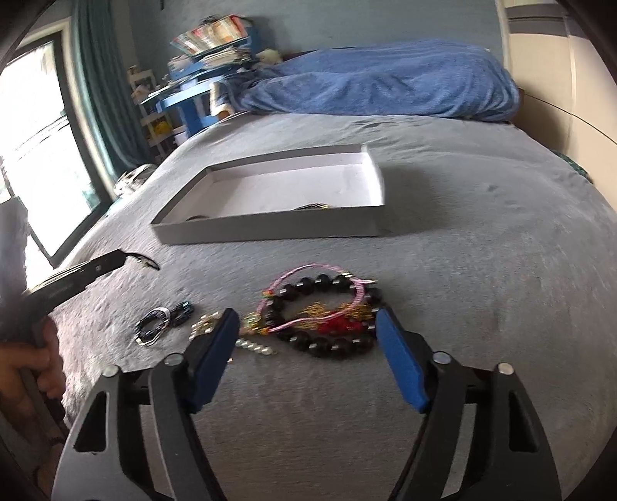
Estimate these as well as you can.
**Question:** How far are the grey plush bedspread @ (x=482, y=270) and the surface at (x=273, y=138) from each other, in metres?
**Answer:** 0.583 metres

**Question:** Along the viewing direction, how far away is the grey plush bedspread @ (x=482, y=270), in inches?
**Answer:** 7.0 inches

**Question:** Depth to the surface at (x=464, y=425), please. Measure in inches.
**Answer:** 3.6 inches

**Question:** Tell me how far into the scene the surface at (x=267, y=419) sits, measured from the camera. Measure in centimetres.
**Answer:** 12.1 centimetres

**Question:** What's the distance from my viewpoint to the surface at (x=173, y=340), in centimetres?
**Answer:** 17.6 centimetres

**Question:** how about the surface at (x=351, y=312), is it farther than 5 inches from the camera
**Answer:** yes

